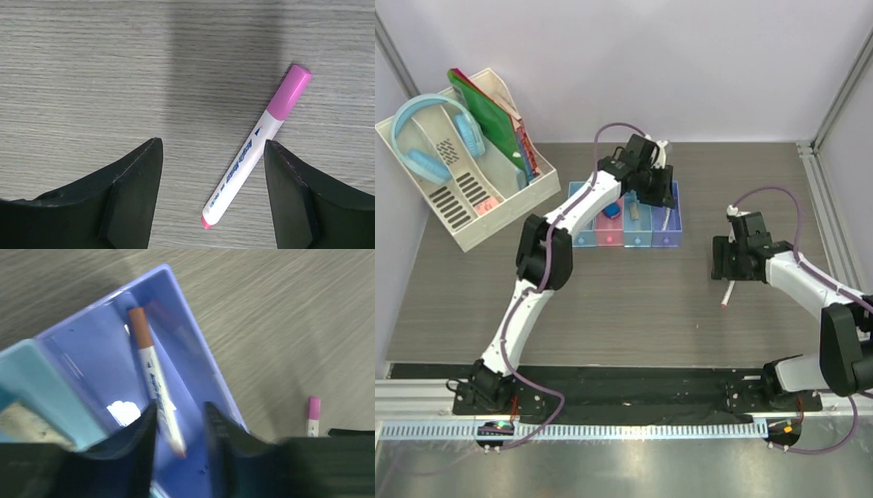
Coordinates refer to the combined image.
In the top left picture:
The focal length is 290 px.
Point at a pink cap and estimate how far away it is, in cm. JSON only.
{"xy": [289, 93], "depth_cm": 15.7}
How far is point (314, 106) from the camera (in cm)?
16.8
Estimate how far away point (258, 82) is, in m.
0.167
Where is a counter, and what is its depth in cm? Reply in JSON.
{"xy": [90, 23], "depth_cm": 16.6}
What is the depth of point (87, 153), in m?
0.198
